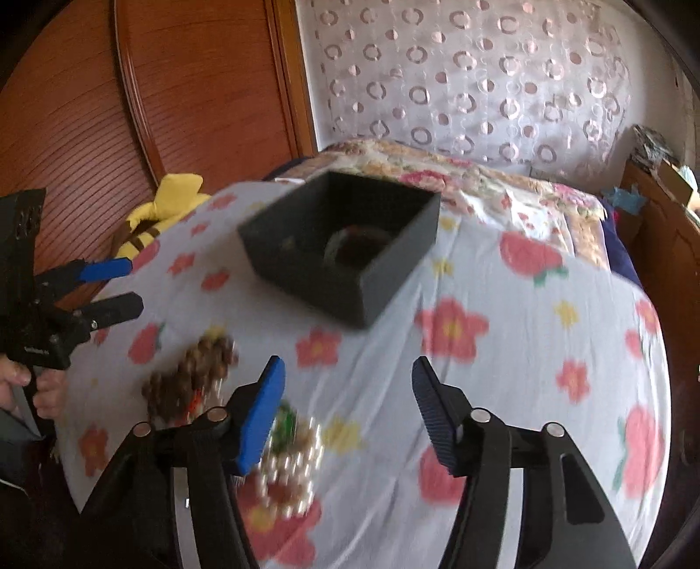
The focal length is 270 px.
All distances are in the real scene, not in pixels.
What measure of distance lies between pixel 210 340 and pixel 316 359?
0.082m

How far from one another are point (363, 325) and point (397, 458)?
91 mm

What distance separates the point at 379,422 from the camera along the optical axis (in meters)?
0.149

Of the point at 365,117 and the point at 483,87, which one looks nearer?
the point at 483,87

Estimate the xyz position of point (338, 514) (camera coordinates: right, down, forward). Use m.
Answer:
(-0.006, 0.120, 0.112)

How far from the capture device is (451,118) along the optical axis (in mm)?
1484

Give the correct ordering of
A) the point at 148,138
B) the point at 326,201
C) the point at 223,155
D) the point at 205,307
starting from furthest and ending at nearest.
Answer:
the point at 223,155, the point at 148,138, the point at 326,201, the point at 205,307

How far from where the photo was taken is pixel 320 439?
0.469 ft

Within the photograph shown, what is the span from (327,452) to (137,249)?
2.143 feet

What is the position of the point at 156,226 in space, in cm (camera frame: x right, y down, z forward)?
(-51.5, -18.2, 57.0)

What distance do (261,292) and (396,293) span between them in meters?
0.119

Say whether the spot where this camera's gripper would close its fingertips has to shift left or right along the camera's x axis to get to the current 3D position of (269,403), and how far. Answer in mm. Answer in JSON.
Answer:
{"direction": "left", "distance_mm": 31}

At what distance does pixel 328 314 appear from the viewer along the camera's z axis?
0.205m

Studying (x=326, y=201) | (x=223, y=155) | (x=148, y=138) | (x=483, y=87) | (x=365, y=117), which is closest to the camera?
(x=326, y=201)

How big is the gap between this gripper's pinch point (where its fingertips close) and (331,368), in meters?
0.052

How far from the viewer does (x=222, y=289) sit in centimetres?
24.4

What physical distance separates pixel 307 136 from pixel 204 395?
7.488 ft

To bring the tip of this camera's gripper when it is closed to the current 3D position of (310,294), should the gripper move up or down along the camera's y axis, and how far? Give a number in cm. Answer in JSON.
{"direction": "up", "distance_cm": 3.7}

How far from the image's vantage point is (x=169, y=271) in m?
0.281

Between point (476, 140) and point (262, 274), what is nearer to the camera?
point (262, 274)

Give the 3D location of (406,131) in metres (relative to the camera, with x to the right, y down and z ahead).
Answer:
(0.429, -1.217, 1.706)

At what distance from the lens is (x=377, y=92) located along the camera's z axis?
5.127ft

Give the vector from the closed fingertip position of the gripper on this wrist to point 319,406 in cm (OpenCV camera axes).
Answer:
(-2.0, 3.4, 3.1)

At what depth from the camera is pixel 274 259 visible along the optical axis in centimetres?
19.8

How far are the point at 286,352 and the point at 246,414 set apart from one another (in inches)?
4.56

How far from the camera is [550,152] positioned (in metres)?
1.252

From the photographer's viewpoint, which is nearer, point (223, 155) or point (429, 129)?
point (223, 155)
